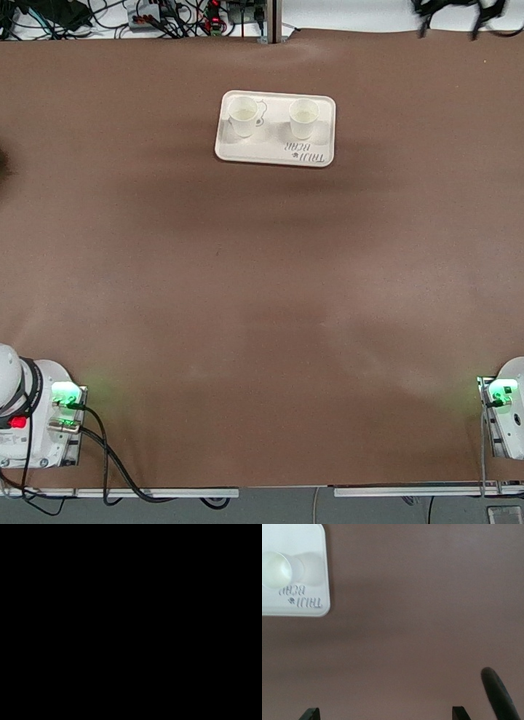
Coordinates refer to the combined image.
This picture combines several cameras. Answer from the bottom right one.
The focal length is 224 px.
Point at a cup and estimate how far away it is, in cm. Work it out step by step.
Pixel: (273, 568)
Edge pixels: (276, 589), (280, 553)
Size in pixels = sqrt((280 - 276)^2 + (589 - 553)^2) = 36 px
Physical size: about 7.8 cm
Depth = focal length * physical size / size in pixels = 224 * 7.8 / 36 = 48.5 cm
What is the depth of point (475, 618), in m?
0.534
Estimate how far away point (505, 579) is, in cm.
50.4
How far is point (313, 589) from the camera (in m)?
0.525
